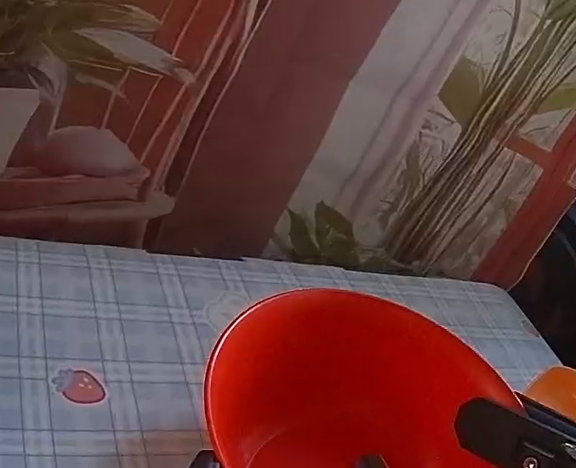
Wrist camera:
### Calculate the distance from point (570, 399) to point (82, 430). [centimeters]
37.3 centimeters

### What's the camera depth reading for point (47, 434)? [centimeters]
28.8 centimeters

### Of point (350, 164) and point (58, 458), which one is farther from the camera?
Point (350, 164)

